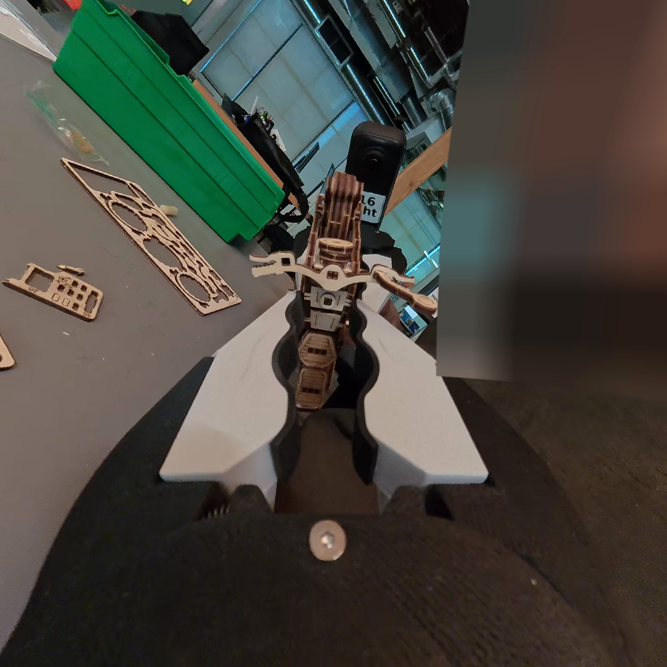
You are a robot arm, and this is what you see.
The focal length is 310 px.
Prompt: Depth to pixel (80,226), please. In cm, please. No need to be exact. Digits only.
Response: 22

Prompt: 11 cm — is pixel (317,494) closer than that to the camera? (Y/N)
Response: N

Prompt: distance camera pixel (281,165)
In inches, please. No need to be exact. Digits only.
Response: 61

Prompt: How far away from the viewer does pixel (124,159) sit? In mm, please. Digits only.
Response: 354

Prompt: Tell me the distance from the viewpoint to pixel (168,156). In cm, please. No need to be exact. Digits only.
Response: 40

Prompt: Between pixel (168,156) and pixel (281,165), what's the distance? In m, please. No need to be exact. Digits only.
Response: 1.30

